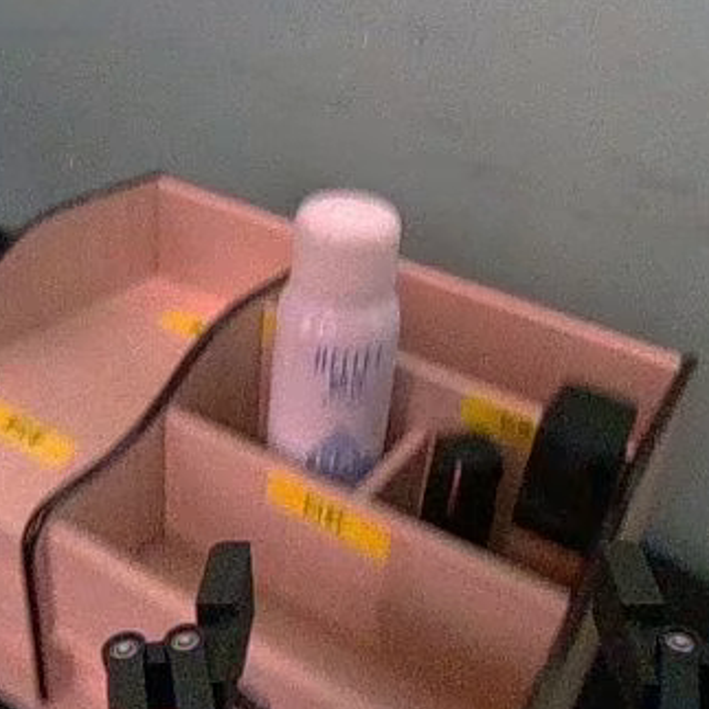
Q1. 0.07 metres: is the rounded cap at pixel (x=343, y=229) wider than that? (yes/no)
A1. no

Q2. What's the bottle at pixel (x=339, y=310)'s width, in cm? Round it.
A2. About 4 centimetres.

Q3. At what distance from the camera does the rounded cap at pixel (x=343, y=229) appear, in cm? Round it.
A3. The depth is 28 centimetres.

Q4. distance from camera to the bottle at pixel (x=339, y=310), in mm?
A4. Close to 284 millimetres.

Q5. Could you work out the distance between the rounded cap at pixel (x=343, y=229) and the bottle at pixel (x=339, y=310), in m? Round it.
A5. They're about 0.03 metres apart.

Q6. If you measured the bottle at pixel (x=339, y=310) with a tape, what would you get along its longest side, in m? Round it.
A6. 0.10 metres, roughly.

